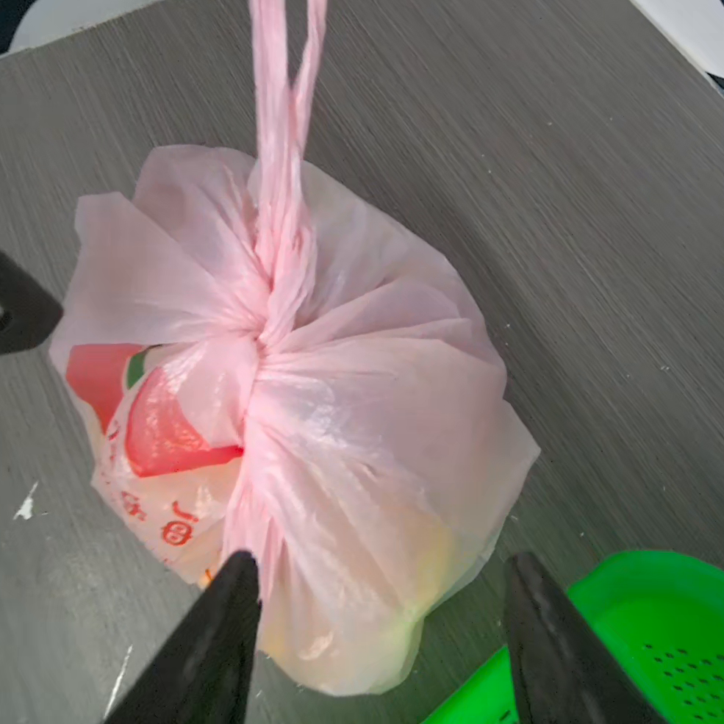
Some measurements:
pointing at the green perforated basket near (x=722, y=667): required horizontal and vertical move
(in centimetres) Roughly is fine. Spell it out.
sixteen centimetres right, sixteen centimetres down
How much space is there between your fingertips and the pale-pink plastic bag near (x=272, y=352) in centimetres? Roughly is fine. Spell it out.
ten centimetres
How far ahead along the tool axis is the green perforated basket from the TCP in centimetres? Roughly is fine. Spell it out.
seven centimetres
